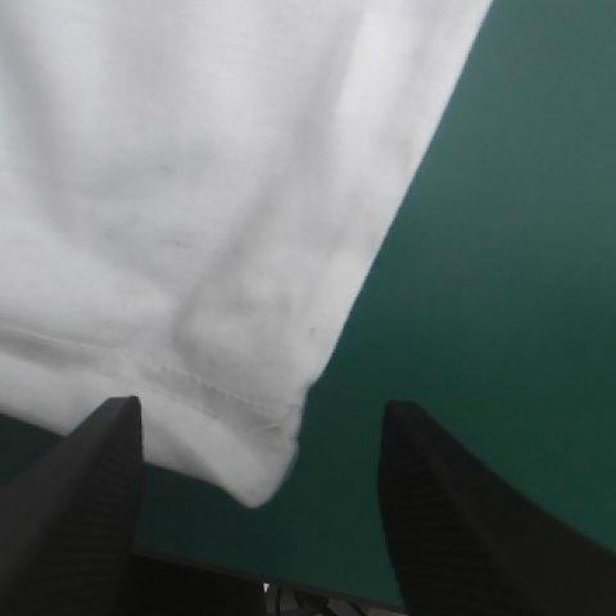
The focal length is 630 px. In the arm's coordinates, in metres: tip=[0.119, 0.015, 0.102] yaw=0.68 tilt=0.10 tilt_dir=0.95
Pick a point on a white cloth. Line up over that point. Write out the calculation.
White cloth: at (112, 198)
Going straight down, the gripper lands at: (252, 386)
Gap right in the picture ≈ -0.030 m
Gap up in the picture ≈ 0.042 m
Picture right, in the arm's axes = (cos(yaw), sin(yaw)) = (cos(0.68), sin(0.68)) = (0.778, 0.629)
Picture up, in the arm's axes = (-sin(yaw), cos(yaw)) = (-0.629, 0.778)
Move = gap right × picture right + gap up × picture up = -0.030 × (0.778, 0.629) + 0.042 × (-0.629, 0.778) = (-0.050, 0.014) m
Target = tip + move = (0.119, 0.015) + (-0.050, 0.014) = (0.069, 0.029) m
Distance to move = √((-0.050)² + 0.014²) = 0.052 m
Lined up already (within 0.02 m)? 0.052 ≥ 0.02, so no
